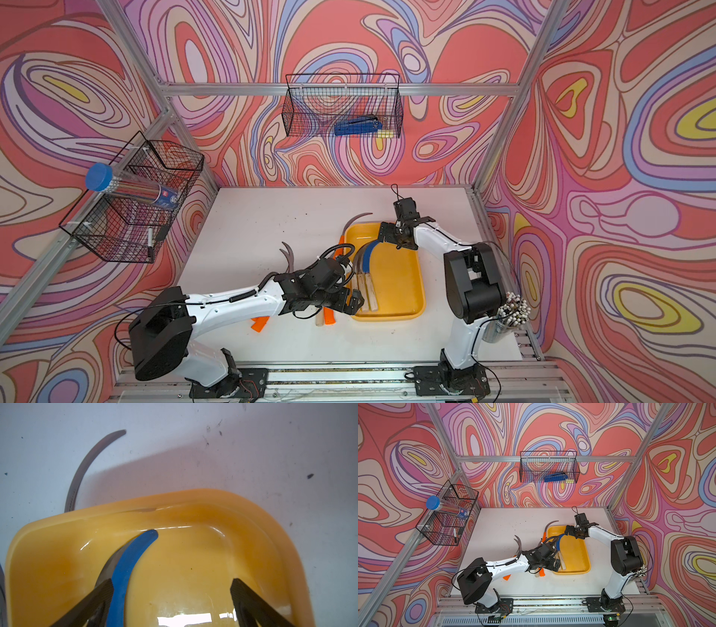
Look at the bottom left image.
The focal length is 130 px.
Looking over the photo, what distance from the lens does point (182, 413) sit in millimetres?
152

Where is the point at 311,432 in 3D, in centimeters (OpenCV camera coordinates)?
(13.1, -7.3, 11.8)

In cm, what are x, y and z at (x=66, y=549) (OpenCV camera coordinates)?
(-13.2, 4.0, 15.5)

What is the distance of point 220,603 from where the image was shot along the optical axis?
0.14 meters

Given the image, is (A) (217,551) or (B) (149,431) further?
(B) (149,431)

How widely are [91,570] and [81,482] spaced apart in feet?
0.41

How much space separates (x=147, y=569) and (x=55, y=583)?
111mm

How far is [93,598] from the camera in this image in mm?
74

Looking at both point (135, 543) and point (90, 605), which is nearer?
point (90, 605)

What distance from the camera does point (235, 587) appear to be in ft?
0.29

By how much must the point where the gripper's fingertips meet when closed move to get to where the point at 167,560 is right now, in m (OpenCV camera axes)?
(-0.008, 0.001, 0.056)

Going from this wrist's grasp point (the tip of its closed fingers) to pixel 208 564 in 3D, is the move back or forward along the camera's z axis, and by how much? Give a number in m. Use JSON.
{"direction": "forward", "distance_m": 0.045}

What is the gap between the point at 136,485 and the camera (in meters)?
0.17

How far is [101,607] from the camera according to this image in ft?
0.27

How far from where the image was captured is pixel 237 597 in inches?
3.42

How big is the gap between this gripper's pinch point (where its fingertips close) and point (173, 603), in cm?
7.3

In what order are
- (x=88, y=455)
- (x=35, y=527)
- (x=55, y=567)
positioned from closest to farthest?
(x=35, y=527) < (x=55, y=567) < (x=88, y=455)

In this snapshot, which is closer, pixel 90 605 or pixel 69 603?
pixel 90 605

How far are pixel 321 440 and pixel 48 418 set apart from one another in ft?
1.24

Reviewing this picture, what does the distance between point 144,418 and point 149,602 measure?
222 millimetres

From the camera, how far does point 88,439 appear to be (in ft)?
0.63

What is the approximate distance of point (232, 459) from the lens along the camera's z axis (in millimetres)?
137

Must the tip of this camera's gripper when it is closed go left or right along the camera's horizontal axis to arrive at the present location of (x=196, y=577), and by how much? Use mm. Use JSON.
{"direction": "right", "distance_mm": 26}

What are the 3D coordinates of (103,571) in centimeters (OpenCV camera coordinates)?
(-9.3, 7.0, 16.7)

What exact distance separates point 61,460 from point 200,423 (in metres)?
0.23

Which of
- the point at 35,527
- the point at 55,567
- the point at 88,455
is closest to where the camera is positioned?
the point at 35,527

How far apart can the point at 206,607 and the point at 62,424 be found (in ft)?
1.09
